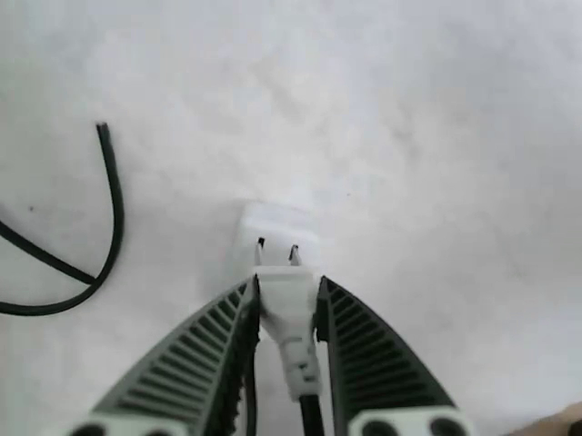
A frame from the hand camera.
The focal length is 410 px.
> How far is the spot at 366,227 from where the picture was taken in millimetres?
151
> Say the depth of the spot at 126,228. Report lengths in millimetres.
156
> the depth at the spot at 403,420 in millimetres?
75
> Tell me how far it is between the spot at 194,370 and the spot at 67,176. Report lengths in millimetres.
96
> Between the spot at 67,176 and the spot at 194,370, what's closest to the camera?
spot at 194,370
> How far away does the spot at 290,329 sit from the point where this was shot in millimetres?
119
